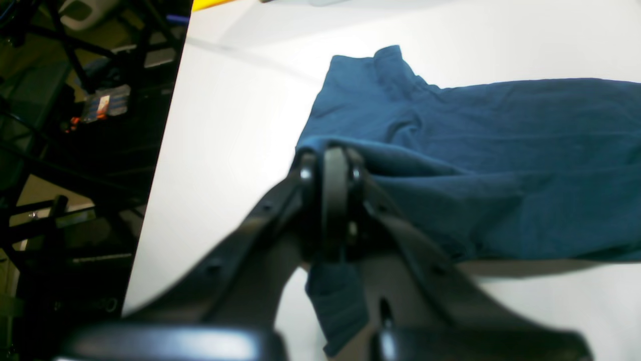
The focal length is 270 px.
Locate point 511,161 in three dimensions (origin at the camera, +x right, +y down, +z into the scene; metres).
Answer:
(0.204, -0.025, 0.297)

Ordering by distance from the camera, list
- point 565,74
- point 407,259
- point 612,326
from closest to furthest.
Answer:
point 407,259 → point 612,326 → point 565,74

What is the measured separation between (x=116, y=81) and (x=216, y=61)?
91.1 cm

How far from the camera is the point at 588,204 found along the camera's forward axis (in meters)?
0.248

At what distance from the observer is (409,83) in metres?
0.369

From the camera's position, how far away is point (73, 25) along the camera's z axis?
1.384 metres

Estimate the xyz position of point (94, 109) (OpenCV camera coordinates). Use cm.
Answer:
(-77.7, -24.9, 90.6)

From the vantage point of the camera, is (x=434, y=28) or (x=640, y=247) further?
(x=434, y=28)

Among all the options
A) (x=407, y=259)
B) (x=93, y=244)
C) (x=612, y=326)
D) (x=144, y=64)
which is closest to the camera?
(x=407, y=259)

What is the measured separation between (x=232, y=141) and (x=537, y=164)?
40.3cm

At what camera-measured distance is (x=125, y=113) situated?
86.7 centimetres

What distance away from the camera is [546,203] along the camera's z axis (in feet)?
0.819

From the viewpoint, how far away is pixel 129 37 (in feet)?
5.007

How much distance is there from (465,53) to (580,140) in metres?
0.201

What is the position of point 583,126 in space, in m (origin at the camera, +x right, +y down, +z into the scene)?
(0.276, -0.061, 0.287)

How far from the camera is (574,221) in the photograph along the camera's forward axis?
0.801 ft

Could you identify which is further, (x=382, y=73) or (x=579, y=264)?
(x=382, y=73)

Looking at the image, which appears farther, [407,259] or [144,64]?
[144,64]

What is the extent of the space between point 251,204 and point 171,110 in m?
0.273

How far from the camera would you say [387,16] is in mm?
477

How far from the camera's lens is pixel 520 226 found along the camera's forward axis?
9.65 inches

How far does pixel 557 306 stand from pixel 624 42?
37.1 cm

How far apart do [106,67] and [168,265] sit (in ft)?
4.131
